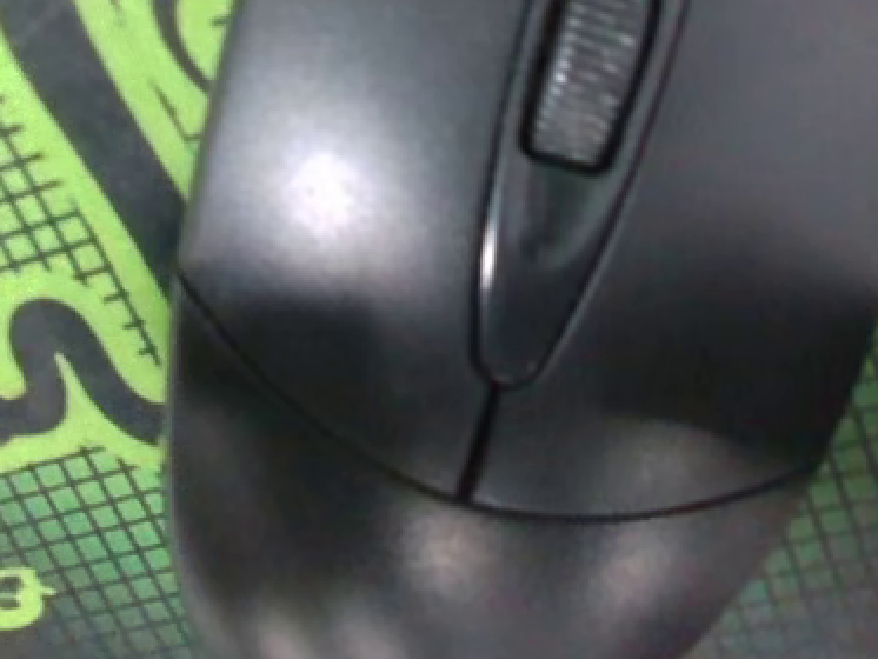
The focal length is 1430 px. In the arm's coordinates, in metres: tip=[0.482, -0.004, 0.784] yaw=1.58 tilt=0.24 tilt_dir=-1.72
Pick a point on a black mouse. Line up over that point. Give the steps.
Black mouse: pixel (363, 142)
Going straight down, the gripper lands at: (374, 476)
Gap right in the image ~ -0.003 m
Gap up in the image ~ 0.028 m
Image right, in the arm's axes = (cos(yaw), sin(yaw)) = (cos(1.58), sin(1.58)) = (-0.009, 1.000)
Image up, in the arm's axes = (-sin(yaw), cos(yaw)) = (-1.000, -0.009)
Move = gap right * image right + gap up * image up = -0.003 * (-0.009, 1.000) + 0.028 * (-1.000, -0.009) = (-0.028, -0.003) m
Goal = tip + move = (0.482, -0.004) + (-0.028, -0.003) = (0.454, -0.007) m
Length of the move = sqrt((-0.028)**2 + (-0.003)**2) = 0.028 m
Lined up already (within 0.02 m)? 0.028 >= 0.02, so no
